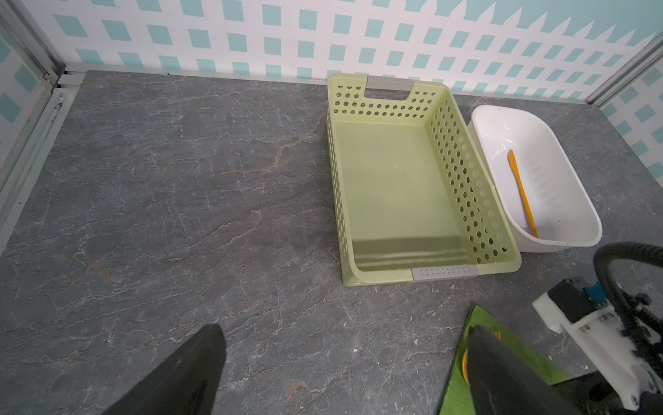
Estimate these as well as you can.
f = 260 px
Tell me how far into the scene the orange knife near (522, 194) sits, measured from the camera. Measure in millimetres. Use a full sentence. The distance from the camera to the orange knife near (522, 194) is 450 mm.
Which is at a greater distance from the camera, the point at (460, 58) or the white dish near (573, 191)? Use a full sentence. Of the pair the point at (460, 58) and the white dish near (573, 191), the one farther out is the point at (460, 58).
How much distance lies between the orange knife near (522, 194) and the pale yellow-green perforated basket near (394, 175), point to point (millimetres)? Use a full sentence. Measured point to point, the orange knife near (522, 194) and the pale yellow-green perforated basket near (394, 175) are 237 mm apart.
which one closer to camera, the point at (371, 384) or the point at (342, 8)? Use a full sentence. Between the point at (371, 384) and the point at (342, 8), the one that comes first in depth is the point at (371, 384).
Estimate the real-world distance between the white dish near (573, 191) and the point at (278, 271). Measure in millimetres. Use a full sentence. Between the white dish near (573, 191) and the point at (278, 271), the distance is 473 mm.
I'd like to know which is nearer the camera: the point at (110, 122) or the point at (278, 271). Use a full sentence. Measured from the camera, the closer of the point at (110, 122) and the point at (278, 271) is the point at (278, 271).
